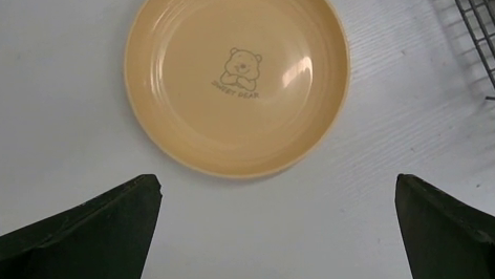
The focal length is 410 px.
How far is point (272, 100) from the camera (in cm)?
38.5
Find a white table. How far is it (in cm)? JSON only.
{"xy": [57, 7], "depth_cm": 38.1}
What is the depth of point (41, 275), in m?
0.08
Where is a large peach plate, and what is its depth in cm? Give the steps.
Location: (237, 65)
Edges: (125, 67), (348, 67)
Span in pixels = 348 - 125 = 223 px
Real span ≈ 19.9 cm
Depth = focal length · real span / span in pixels = 410 · 19.9 / 223 = 36.6 cm
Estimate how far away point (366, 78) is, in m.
0.39
